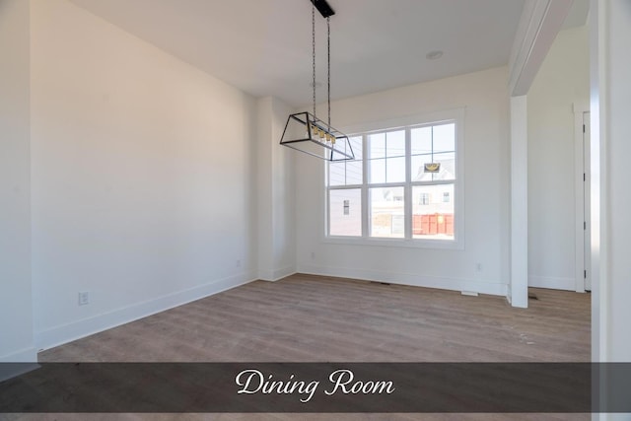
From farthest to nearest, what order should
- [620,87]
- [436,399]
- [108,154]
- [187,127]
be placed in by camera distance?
[187,127], [108,154], [436,399], [620,87]

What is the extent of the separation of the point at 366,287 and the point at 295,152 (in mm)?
2843

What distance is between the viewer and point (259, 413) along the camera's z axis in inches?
69.4

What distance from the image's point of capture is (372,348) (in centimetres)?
256

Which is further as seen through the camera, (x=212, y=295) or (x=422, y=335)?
(x=212, y=295)

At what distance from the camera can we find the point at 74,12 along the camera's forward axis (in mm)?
2770

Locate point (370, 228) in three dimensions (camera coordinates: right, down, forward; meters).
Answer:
(0.95, 0.31, 5.07)

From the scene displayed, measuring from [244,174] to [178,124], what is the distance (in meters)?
1.35

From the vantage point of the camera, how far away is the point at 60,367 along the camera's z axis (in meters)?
2.28

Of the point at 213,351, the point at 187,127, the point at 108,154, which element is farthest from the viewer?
the point at 187,127

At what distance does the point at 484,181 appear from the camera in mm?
4184

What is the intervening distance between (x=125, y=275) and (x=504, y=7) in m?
4.75

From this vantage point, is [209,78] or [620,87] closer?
[620,87]

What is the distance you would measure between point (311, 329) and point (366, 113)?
366cm

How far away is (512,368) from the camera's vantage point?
7.27 ft

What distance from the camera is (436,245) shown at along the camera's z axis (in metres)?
4.49

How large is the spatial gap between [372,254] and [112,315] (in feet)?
12.0

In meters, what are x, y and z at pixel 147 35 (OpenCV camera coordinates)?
(-1.88, -1.95, 3.27)

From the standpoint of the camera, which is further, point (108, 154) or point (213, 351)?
point (108, 154)

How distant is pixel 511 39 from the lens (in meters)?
3.39

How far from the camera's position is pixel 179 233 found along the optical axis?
150 inches

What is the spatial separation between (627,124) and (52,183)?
3.88 m

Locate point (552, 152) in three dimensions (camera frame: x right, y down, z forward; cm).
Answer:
(348, -85, 429)
